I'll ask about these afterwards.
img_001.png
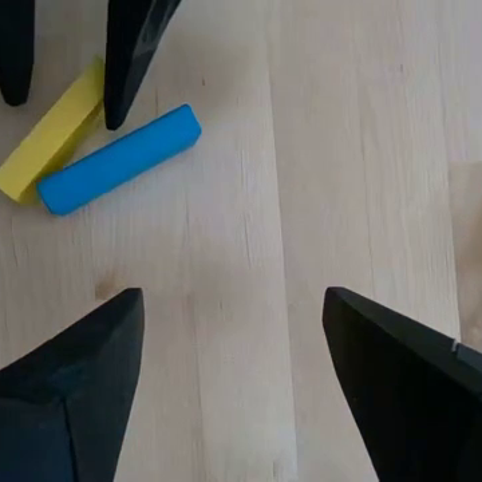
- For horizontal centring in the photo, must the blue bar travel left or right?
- right
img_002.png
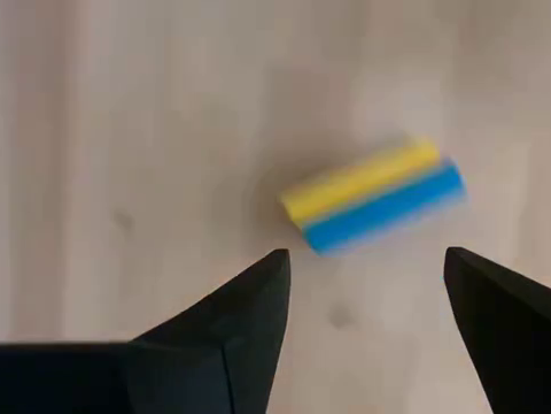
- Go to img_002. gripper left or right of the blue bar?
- left
